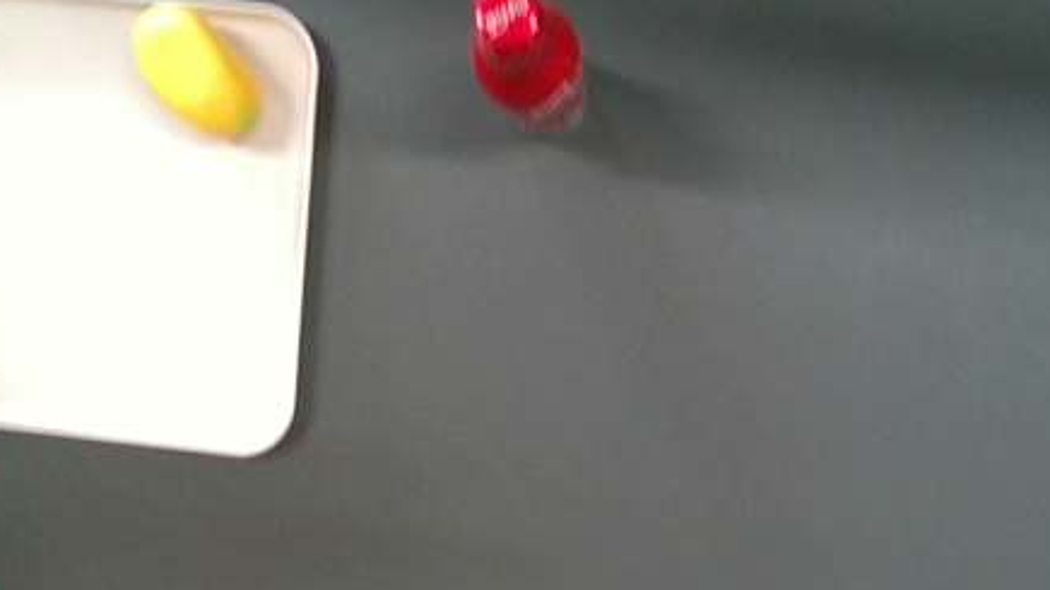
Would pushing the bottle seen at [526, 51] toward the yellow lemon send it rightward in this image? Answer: no
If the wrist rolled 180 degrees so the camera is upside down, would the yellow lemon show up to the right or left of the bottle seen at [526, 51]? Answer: right
